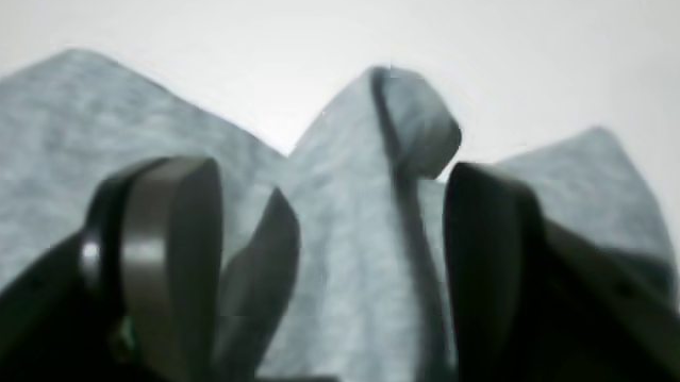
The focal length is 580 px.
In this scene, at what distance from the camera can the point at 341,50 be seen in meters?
0.186

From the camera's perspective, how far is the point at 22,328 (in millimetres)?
68

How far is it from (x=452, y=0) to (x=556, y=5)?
0.099 feet

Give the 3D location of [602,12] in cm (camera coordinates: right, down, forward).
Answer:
(7.7, -5.2, 17.7)

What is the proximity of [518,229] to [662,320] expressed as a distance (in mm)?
24

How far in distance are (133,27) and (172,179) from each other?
0.414 feet

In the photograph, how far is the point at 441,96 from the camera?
0.595 feet

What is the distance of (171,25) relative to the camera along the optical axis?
0.194 m

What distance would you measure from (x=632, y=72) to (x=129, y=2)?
0.525ft

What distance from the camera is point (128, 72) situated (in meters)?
0.187

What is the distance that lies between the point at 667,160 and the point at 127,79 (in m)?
0.164

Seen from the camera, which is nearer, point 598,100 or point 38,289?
point 38,289

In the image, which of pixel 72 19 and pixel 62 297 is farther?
pixel 72 19

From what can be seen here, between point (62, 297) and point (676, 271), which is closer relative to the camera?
point (62, 297)

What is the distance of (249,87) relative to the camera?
7.47 inches

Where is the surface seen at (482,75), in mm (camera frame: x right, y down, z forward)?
(43, -35, 180)

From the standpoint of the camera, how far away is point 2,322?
6.9cm

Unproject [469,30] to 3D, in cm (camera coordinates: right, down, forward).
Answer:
(3.9, -4.9, 18.2)

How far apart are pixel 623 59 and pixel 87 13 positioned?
0.561 ft

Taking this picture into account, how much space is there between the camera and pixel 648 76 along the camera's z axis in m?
0.174

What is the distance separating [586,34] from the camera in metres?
0.177
